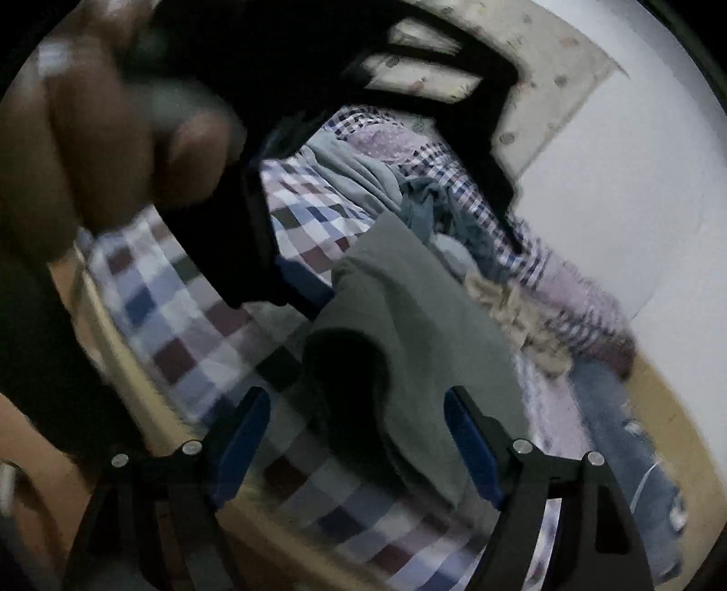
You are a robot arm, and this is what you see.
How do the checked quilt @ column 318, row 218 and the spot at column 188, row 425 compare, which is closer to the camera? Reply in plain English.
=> Comparing how far the checked quilt @ column 318, row 218 and the spot at column 188, row 425 are from the camera, the nearer is the spot at column 188, row 425.
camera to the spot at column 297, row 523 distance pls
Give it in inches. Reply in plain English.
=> Measured from the camera, the spot at column 297, row 523 is 5.1 in away.
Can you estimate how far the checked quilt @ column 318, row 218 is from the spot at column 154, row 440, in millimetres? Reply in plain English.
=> The actual distance between the spot at column 154, row 440 and the checked quilt @ column 318, row 218 is close to 244 mm.
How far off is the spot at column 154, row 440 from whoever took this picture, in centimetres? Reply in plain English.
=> The spot at column 154, row 440 sits 13.0 cm from the camera.
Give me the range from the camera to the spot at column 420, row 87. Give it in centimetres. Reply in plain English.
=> The spot at column 420, row 87 has a depth from the camera of 116.2 cm.
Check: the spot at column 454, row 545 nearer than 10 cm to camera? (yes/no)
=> No.
